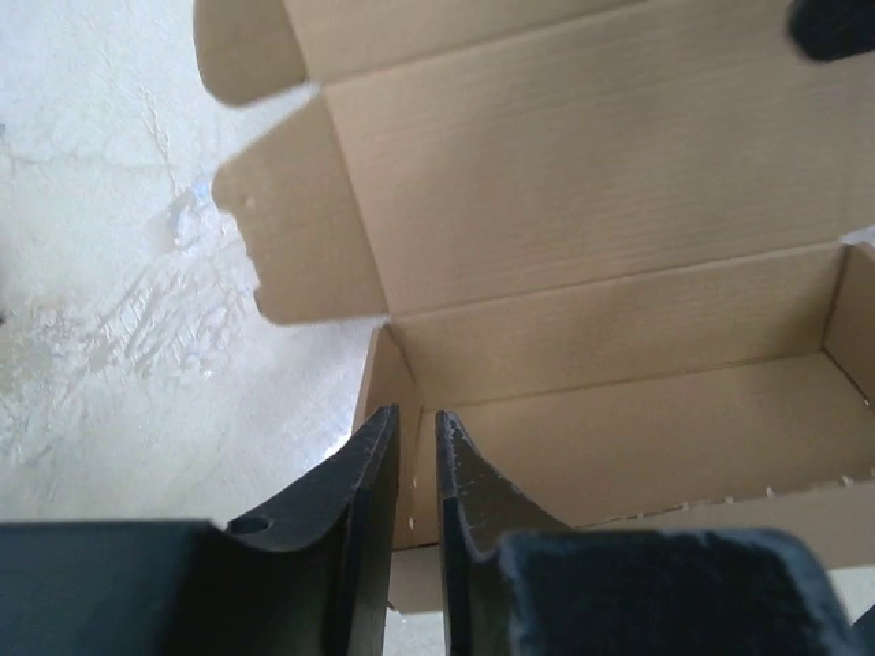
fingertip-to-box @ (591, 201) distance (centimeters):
10.1
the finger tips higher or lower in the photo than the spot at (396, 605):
higher
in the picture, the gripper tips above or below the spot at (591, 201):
below
